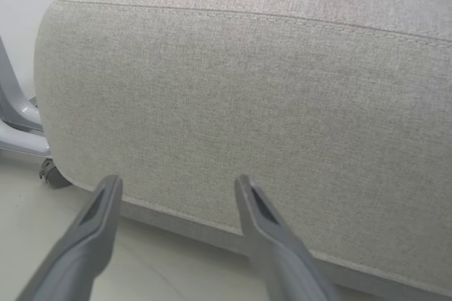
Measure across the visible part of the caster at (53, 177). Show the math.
Physical span ≈ 5.4 cm
Edges: (42, 164), (61, 187)
Span in pixels = √((61 − 42)² + (187 − 164)²) = 30 px
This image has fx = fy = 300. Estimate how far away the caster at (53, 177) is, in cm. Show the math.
Distance from the camera = focal length × physical span ÷ span in pixels = 300 × 5.4 ÷ 30 = 54.0 cm
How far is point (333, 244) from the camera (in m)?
0.29
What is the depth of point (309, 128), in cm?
23.0
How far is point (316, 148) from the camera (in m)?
0.24
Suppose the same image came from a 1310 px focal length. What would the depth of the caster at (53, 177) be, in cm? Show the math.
Distance from the camera = focal length × physical span ÷ span in pixels = 1310 × 5.4 ÷ 30 = 235.8 cm
